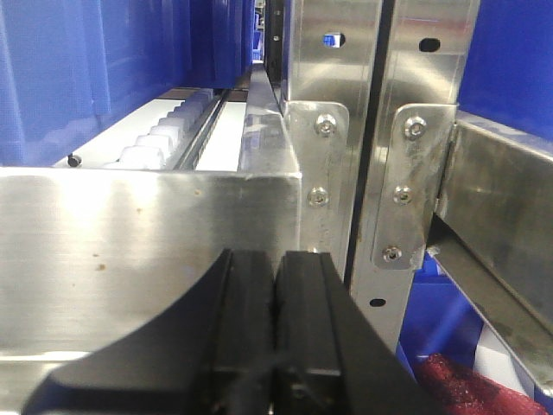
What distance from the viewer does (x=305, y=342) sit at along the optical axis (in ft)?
0.24

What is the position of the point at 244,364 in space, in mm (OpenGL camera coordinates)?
(-4, -28, -69)

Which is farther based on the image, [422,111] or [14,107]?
[422,111]

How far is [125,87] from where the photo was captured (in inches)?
12.69

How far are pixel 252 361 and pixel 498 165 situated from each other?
0.24m

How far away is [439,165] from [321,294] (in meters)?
0.22

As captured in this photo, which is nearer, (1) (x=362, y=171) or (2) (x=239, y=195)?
(2) (x=239, y=195)

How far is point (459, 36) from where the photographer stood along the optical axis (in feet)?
0.84

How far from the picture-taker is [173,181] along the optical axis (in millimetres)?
147

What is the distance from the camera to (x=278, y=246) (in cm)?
16.0

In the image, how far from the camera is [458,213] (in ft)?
0.96

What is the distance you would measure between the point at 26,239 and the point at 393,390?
0.14 metres

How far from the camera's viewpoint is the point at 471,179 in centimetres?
27.8

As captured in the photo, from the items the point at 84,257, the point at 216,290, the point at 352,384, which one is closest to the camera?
the point at 352,384

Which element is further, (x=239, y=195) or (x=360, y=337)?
(x=239, y=195)

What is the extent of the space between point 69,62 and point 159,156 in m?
0.14

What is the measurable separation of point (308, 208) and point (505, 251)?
0.415ft

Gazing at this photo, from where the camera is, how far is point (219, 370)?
0.07m

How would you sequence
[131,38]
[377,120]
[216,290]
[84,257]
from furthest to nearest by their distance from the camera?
[131,38] > [377,120] > [84,257] > [216,290]

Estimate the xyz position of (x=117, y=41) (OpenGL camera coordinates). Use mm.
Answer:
(-106, 104, -302)

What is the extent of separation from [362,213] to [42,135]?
0.621ft

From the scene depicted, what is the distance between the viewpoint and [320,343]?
2.90 inches

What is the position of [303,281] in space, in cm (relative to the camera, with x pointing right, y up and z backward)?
(0.8, -2.1, -9.5)
